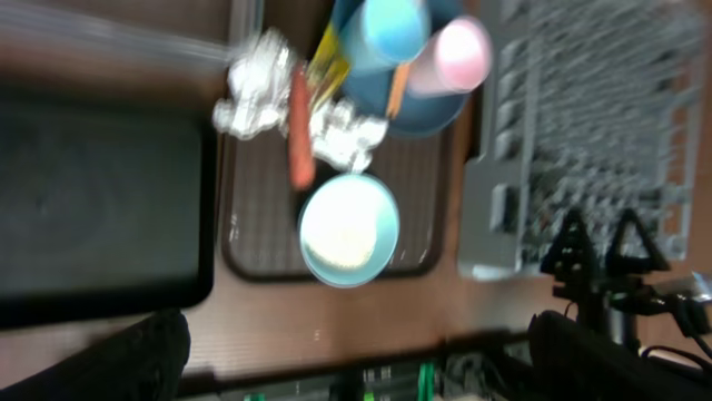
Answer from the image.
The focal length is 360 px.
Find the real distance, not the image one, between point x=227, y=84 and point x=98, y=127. 12.2cm.
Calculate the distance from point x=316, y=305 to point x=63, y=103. 31.6cm.
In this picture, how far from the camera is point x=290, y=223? 40.8cm.
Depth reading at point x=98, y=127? 31.7cm.
